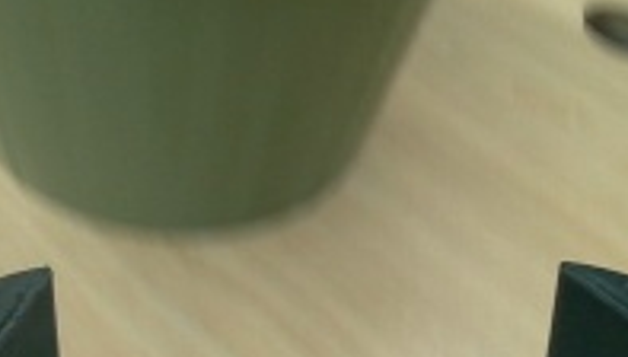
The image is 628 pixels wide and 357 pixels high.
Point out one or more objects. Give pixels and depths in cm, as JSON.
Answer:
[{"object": "bin", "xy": [173, 62], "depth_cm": 18.7}]

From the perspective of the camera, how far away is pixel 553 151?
0.316 metres

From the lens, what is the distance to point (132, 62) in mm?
186

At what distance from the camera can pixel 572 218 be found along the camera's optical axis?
288mm

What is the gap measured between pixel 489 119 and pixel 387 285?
0.113m

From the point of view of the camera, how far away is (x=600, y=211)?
29.4 centimetres

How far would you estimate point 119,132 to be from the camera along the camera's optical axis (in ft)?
0.676

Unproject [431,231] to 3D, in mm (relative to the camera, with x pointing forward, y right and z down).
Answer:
(268, 44, 20)

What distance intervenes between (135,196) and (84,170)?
1.8 cm

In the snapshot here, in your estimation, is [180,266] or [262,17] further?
[180,266]

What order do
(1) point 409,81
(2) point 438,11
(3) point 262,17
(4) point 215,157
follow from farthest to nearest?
(2) point 438,11, (1) point 409,81, (4) point 215,157, (3) point 262,17

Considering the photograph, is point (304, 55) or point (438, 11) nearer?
point (304, 55)

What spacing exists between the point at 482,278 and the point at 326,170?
6.9 centimetres

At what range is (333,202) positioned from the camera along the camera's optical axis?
0.269 metres

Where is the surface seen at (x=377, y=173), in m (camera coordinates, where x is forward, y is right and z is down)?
(0.286, 0.025, -0.001)

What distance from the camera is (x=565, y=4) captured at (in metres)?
0.409

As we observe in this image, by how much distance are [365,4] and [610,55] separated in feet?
0.753

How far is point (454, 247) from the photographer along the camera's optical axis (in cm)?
26.5
